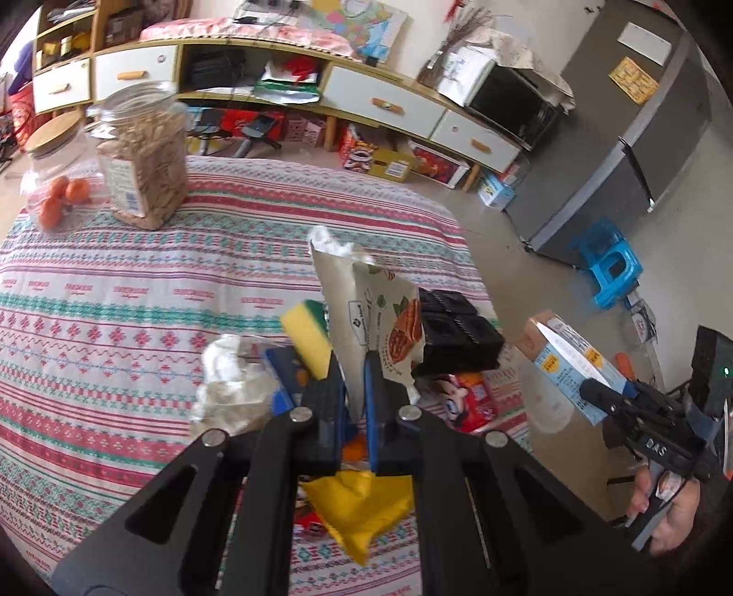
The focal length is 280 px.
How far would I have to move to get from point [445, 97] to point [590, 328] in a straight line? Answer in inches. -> 56.4
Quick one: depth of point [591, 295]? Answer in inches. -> 56.4
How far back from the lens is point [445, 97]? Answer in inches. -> 38.1
